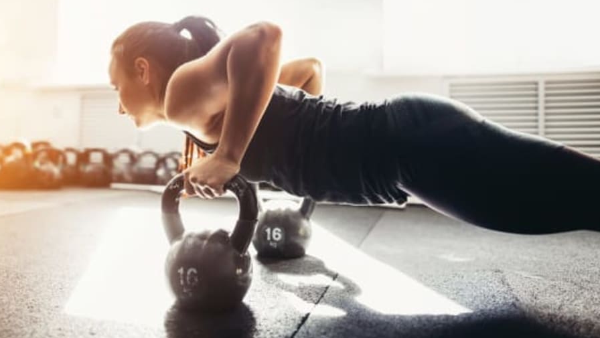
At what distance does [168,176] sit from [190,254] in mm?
2509

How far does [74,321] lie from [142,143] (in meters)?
2.96

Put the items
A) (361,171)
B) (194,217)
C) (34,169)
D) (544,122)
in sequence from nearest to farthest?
(361,171) < (194,217) < (544,122) < (34,169)

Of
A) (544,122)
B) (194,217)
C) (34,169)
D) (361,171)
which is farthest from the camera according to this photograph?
(34,169)

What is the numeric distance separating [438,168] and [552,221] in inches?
8.9

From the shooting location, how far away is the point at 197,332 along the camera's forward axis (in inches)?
32.1

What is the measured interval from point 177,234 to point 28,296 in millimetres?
401

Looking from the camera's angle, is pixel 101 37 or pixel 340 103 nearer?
pixel 340 103

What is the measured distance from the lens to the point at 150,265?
54.2 inches

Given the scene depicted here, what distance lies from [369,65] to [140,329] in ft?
8.00

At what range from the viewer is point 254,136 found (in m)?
0.90

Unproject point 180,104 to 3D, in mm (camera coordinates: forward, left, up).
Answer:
(821, 222, 119)

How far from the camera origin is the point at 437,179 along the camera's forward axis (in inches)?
33.8

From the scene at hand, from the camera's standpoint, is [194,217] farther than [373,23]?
No

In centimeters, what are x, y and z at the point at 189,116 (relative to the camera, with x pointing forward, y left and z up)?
(85, 21, 10)

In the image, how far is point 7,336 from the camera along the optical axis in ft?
2.64

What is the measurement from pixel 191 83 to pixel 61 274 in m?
0.79

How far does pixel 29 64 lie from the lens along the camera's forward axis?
3.89 m

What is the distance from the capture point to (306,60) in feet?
4.10

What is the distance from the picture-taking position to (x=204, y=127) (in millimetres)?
903

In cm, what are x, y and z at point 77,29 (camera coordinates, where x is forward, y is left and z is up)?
(369, 186, 116)

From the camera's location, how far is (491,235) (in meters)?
1.96

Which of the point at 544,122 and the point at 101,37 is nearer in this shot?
the point at 544,122
